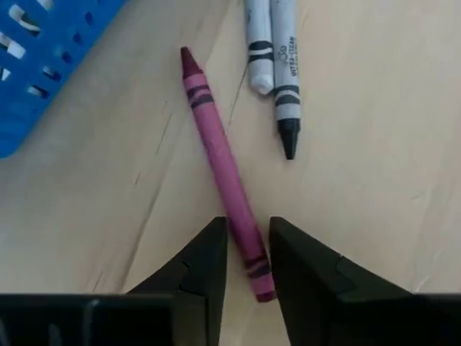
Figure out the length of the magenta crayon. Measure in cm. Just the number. 9.2
